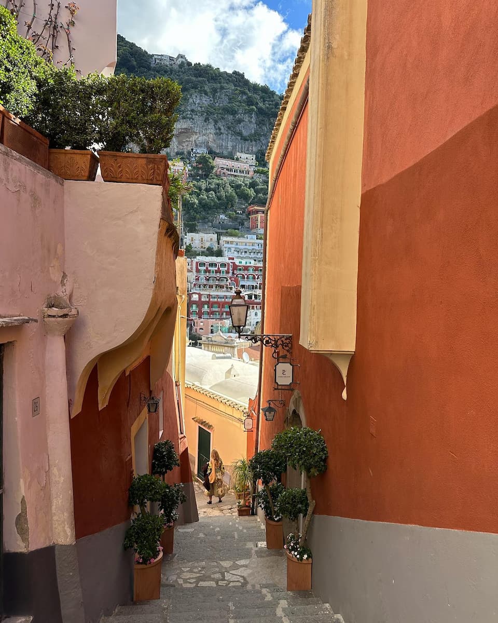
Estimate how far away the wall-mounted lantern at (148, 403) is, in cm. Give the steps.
Opposite edges: (150, 394), (150, 413)
Actual size ≈ 30.1 cm
Size in the image = 413 - 394 = 19 px
Focal length ≈ 480 px
Depth = focal length * actual size / size in the image = 480 * 30.1 / 19 = 760.4 cm
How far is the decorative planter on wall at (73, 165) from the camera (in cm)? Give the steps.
Opposite edges: (48, 164), (98, 166)
Actual size ≈ 39.1 cm
Size in the image = sqrt((98 - 48)^2 + (166 - 164)^2) = 50 px
Depth = focal length * actual size / size in the image = 480 * 39.1 / 50 = 375.4 cm
